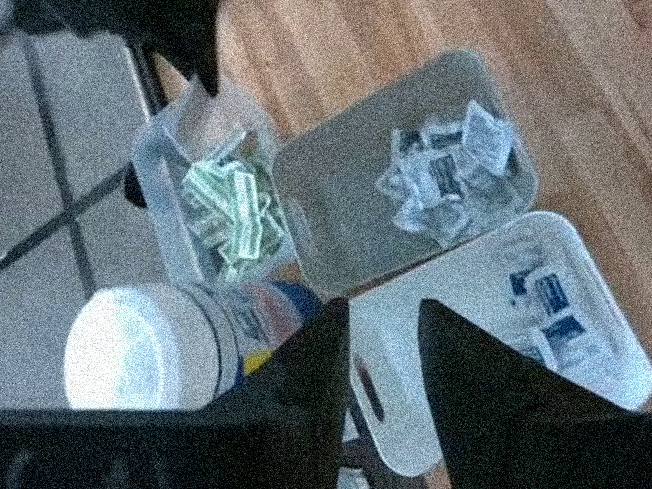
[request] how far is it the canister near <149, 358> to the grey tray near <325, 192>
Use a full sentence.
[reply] The segment joining the canister near <149, 358> and the grey tray near <325, 192> has a length of 24.4 centimeters.
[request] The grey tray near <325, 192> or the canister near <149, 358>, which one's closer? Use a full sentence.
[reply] Between the canister near <149, 358> and the grey tray near <325, 192>, the one closer to the camera is the canister.
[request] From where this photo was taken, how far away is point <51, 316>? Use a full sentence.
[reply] Looking through the camera, point <51, 316> is about 199.5 centimeters away.
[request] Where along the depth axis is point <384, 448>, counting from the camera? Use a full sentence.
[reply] Looking through the camera, point <384, 448> is about 33.1 centimeters away.
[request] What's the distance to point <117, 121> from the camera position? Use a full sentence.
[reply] Point <117, 121> has a depth from the camera of 186.7 centimeters.
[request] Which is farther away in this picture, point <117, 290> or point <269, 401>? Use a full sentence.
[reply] Between point <117, 290> and point <269, 401>, the object deeper in the scene is point <117, 290>.
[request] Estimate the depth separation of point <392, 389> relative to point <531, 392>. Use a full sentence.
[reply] Taking point <531, 392> as the reference, point <392, 389> is farther away by 32.3 centimeters.
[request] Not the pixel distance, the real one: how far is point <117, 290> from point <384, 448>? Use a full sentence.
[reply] Point <117, 290> and point <384, 448> are 22.2 centimeters apart.
